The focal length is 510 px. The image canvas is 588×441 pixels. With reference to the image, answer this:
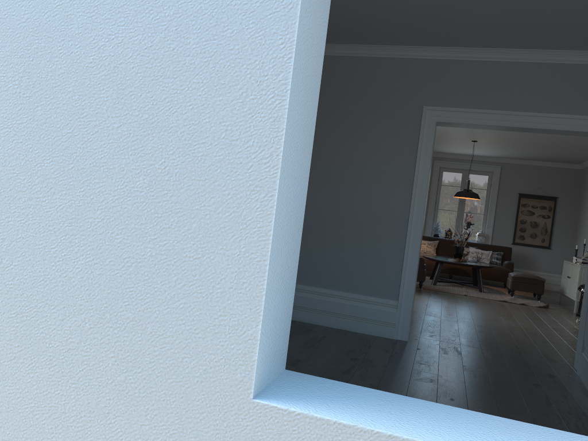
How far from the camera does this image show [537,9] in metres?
3.65

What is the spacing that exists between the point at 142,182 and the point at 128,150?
2.9 inches

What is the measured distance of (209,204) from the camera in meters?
0.97

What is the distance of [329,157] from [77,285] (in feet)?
13.5

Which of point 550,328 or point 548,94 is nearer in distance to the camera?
point 548,94

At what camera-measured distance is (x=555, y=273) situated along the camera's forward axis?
36.0 feet

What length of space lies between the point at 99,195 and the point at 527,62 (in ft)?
14.7

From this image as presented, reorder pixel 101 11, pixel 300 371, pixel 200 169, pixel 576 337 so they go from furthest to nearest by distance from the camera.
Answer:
pixel 576 337 > pixel 300 371 > pixel 101 11 > pixel 200 169

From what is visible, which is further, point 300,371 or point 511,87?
point 511,87

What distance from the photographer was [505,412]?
126 inches

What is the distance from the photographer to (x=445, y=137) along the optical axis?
9487 mm

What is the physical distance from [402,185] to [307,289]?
1.37m

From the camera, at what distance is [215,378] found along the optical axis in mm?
957

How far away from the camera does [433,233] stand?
38.0ft

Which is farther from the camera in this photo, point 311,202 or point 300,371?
point 311,202

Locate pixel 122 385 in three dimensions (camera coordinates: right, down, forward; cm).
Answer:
(-34, 34, 101)

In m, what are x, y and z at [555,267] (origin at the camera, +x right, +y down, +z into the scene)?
(5.63, 1.09, 10.96)

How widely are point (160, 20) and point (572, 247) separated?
37.9 feet

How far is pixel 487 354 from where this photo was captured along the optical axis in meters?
4.64

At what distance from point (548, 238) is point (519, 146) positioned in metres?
2.64

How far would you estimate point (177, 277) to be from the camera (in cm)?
98

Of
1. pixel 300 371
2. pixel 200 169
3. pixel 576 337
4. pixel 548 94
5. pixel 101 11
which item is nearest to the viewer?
pixel 200 169

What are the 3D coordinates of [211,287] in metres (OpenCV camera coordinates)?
(-0.16, 0.13, 0.96)
